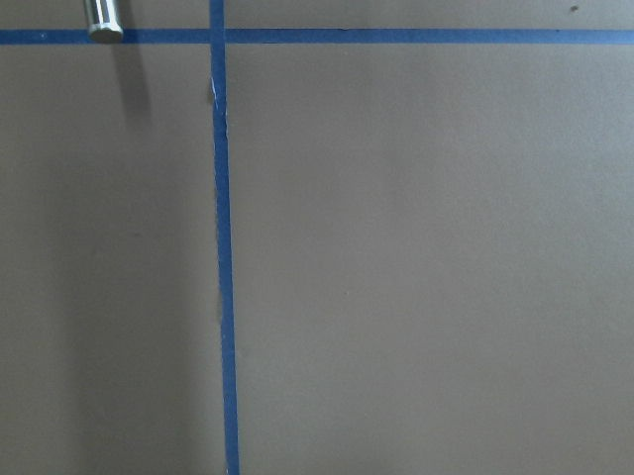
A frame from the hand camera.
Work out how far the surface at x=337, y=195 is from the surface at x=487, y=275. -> Around 130mm.
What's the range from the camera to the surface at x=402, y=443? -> 354mm or so.
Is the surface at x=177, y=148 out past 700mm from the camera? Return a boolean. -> false
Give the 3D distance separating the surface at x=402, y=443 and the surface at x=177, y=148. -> Straight line: 278mm.
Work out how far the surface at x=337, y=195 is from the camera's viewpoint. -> It's about 333mm away.
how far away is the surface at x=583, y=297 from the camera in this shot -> Estimated at 353mm.
